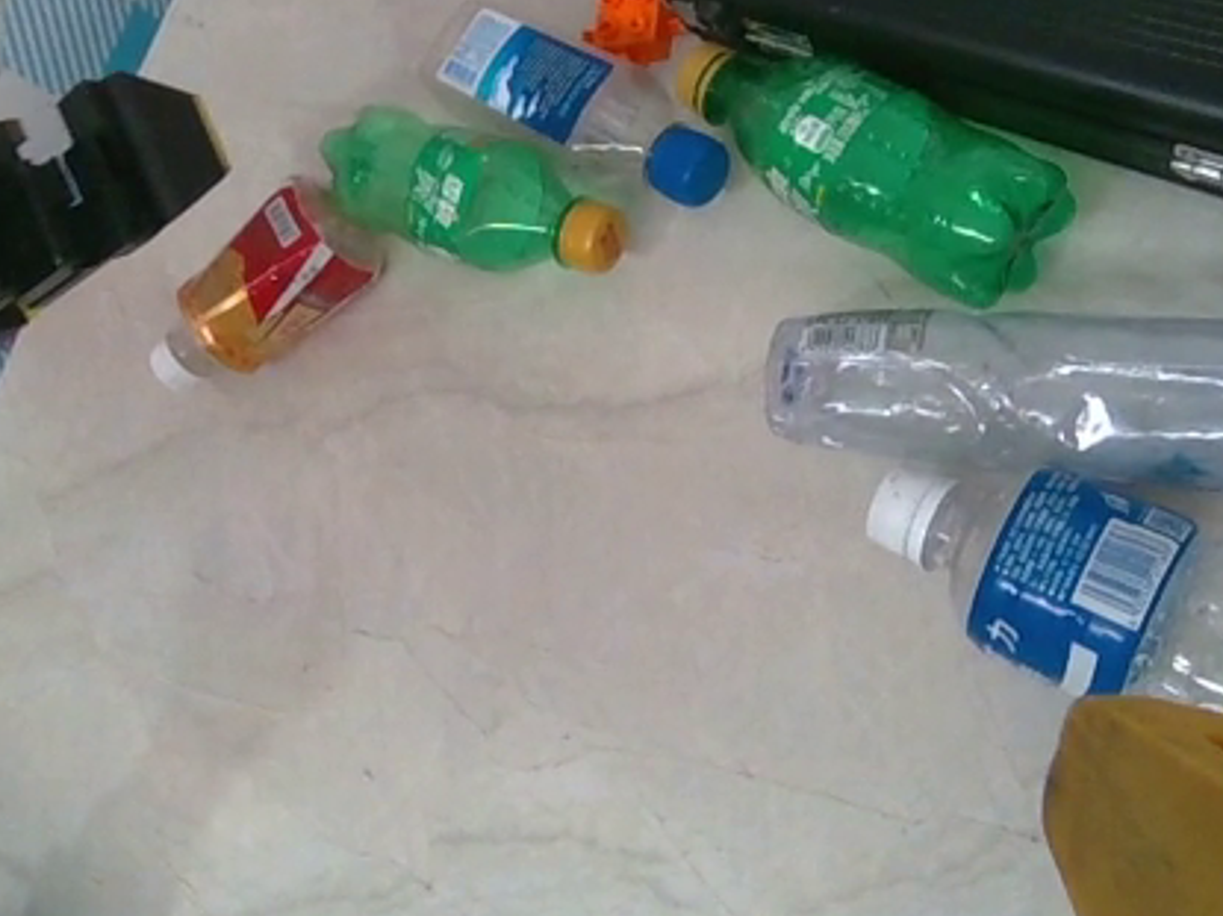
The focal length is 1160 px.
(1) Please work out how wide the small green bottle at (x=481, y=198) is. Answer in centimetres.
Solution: 5.6 centimetres
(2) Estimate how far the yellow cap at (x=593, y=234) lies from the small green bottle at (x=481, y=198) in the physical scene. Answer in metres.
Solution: 0.054 metres
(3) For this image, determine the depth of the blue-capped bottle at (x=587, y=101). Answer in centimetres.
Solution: 49.2 centimetres
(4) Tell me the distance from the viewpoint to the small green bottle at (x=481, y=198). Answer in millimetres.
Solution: 508 millimetres
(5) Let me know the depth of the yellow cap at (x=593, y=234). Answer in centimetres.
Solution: 48.6 centimetres
